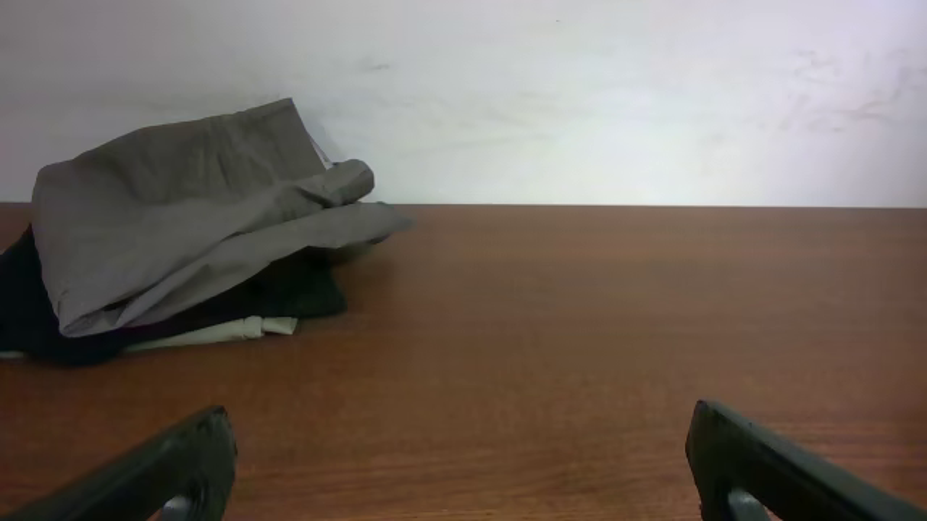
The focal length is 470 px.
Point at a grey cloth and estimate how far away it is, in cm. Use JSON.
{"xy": [249, 178], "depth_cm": 49.0}
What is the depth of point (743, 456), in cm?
7.7
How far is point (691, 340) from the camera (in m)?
0.402
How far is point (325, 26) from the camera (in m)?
0.516
